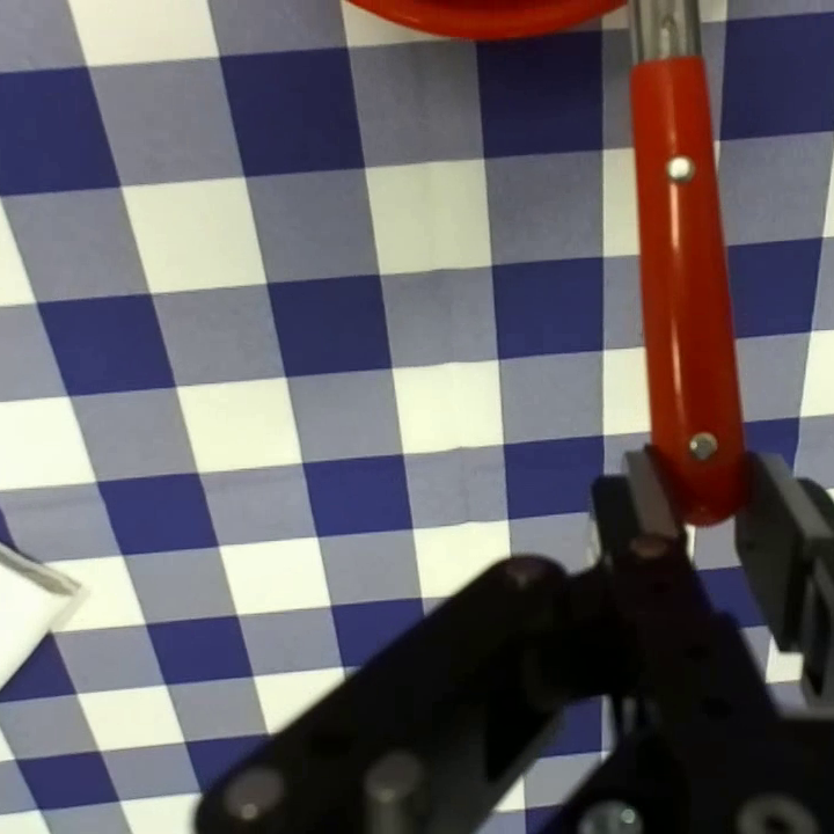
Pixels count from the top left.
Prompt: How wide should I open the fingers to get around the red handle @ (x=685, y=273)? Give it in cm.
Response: 1.6 centimeters

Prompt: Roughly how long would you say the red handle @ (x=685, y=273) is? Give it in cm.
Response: 8.9 centimeters

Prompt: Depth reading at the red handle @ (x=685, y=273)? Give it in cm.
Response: 16.2 centimeters

